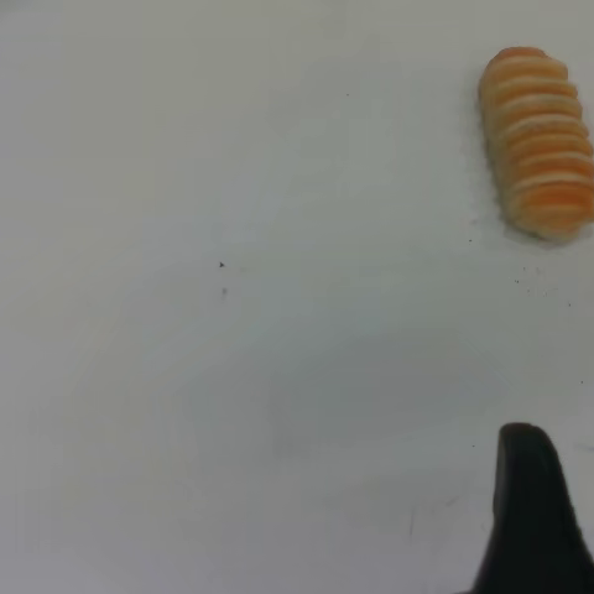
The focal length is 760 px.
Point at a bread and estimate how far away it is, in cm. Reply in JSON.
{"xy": [541, 151], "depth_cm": 47.4}
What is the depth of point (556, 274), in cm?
47.8
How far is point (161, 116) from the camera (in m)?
0.559
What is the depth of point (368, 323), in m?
0.470
